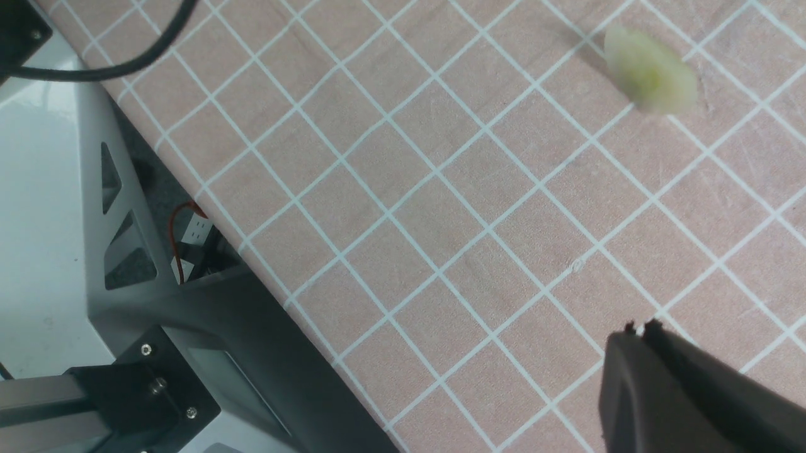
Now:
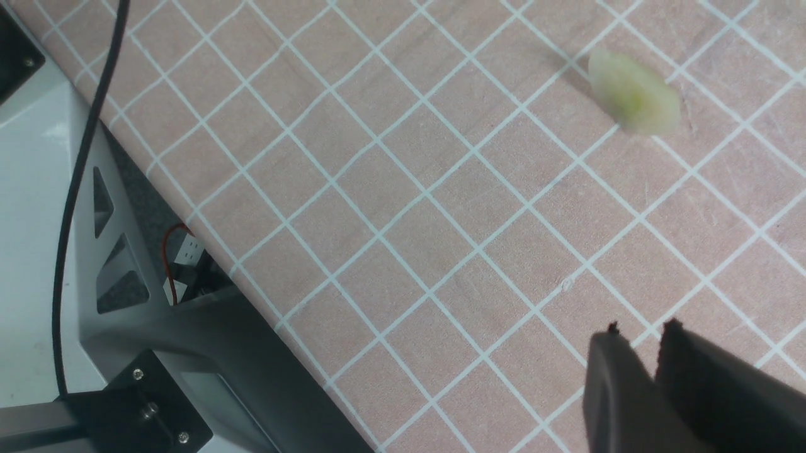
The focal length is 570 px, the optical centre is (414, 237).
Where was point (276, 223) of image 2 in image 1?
[285, 200]
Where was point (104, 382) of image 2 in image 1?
[113, 357]
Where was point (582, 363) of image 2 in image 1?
[592, 345]
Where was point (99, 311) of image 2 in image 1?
[107, 287]
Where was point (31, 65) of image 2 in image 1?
[39, 38]
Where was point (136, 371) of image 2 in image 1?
[144, 346]
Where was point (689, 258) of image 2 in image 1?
[703, 240]
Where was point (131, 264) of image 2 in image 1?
[139, 241]
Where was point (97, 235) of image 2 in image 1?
[105, 211]
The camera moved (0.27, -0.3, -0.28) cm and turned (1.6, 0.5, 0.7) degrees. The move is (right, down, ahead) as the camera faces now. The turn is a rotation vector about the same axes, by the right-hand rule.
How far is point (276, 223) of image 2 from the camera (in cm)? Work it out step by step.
Match in image 1: (285, 200)
Lens distortion: small
Corrected for the turn = (285, 200) rotated by (-1.6, -0.5, -0.7) degrees = (280, 218)
Shift in y = 218 − 223 = -5 px, too small to triangulate
Depth by eye ≈ 36.9 cm
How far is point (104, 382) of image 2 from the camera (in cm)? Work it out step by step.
Match in image 1: (113, 357)
Lens distortion: small
Corrected for the turn = (113, 357) rotated by (-1.6, -0.5, -0.7) degrees = (106, 378)
Shift in y = 378 − 382 = -4 px, too small to triangulate
Depth by eye ≈ 45.3 cm
